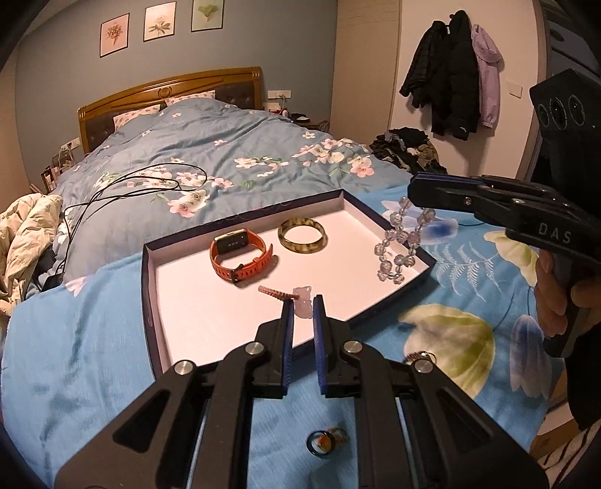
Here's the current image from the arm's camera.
What margin of depth does the point at 468,154 have over the point at 468,319? Answer in a sentence.
Answer: The depth of the point at 468,154 exceeds that of the point at 468,319 by 99.4 centimeters.
What margin of depth does the dark-rimmed tray at 148,286 have over the pale pink pendant at 303,301? Answer in a sentence.
Answer: The depth of the dark-rimmed tray at 148,286 exceeds that of the pale pink pendant at 303,301 by 7.2 centimeters.
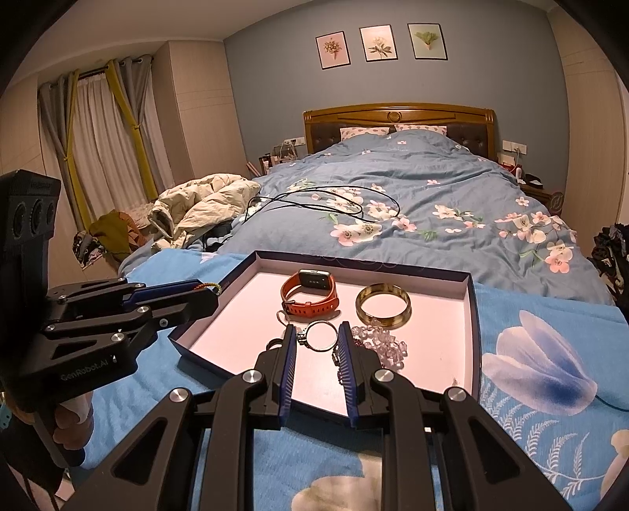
What margin of depth does the point at 451,344 have over the point at 271,475? Answer in a sentence.
Answer: The depth of the point at 451,344 exceeds that of the point at 271,475 by 7.1 centimeters.
What margin of depth does the point at 164,169 have over the point at 426,105? Answer in a sentence.
Answer: The depth of the point at 164,169 exceeds that of the point at 426,105 by 60.0 centimeters.
